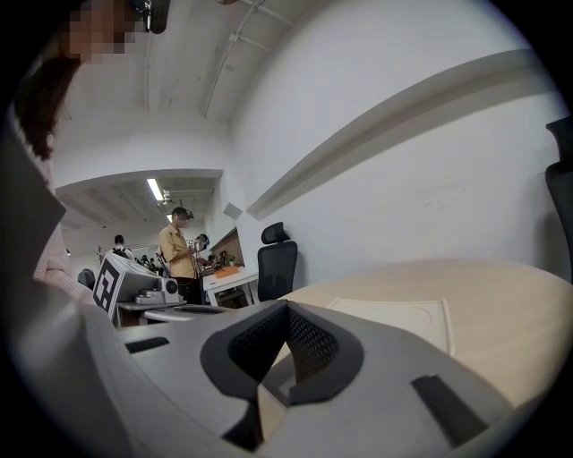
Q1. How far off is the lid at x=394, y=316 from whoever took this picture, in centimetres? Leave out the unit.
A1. 18.5

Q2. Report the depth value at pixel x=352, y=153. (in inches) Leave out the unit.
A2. 27.0

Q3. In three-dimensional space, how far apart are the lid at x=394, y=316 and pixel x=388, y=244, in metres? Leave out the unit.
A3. 0.549

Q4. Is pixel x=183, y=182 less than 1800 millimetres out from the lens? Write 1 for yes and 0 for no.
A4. 0

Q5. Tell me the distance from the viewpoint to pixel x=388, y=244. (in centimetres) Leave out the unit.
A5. 61.4

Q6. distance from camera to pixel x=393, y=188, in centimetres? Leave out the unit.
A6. 55.4

